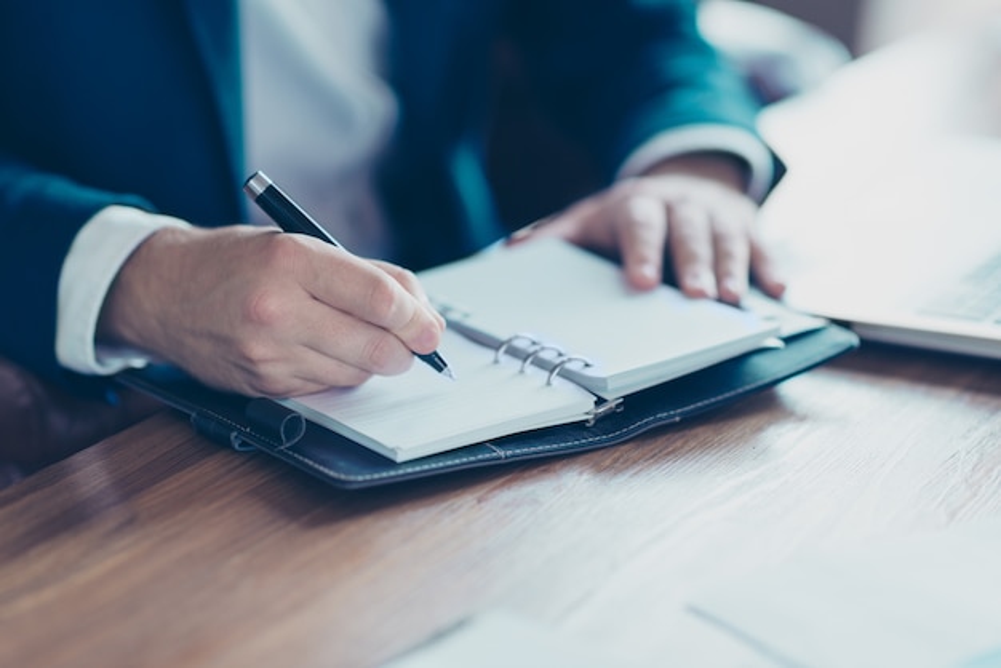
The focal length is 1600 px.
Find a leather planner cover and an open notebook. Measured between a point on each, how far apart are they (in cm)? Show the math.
Leather planner cover: pixel (522, 446), depth ≈ 51.5 cm
Open notebook: pixel (531, 350), depth ≈ 55.4 cm
Gap in the image plane ≈ 3.1 cm
Depth gap = 55.4 − 51.5 = 3.9 cm
Total distance = √(gap in the image plane² + depth gap²) = √(3.1² + 3.9²) = 5.0 cm
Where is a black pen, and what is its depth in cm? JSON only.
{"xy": [311, 229], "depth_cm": 54.4}
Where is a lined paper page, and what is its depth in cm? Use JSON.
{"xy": [446, 405], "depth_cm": 52.3}
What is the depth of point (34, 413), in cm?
59.6
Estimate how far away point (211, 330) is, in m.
0.541
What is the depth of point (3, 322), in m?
0.599
